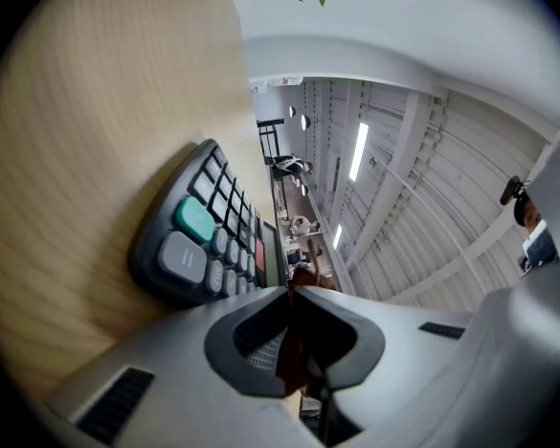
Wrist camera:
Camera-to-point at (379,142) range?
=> 2.20 metres
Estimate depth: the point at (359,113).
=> 2.46 metres
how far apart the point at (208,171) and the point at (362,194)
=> 3.92 metres
